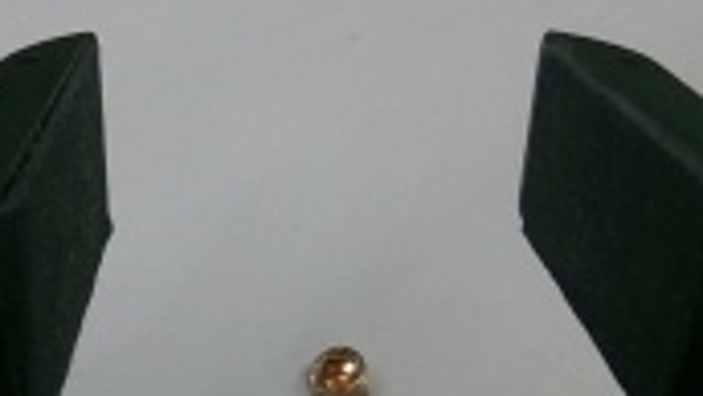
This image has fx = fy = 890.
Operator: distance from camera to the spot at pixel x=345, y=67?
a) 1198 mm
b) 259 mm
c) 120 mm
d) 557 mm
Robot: b
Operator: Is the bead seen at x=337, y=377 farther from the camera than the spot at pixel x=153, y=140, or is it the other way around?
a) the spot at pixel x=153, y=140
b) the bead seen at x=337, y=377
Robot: a
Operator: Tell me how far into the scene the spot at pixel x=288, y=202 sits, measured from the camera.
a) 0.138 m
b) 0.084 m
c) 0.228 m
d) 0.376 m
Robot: c
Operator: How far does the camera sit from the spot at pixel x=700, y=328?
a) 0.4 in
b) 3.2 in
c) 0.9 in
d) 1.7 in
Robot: b
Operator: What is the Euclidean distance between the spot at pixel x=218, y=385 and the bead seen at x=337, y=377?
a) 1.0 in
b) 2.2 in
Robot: a
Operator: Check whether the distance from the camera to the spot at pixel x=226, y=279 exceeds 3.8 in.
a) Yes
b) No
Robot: a
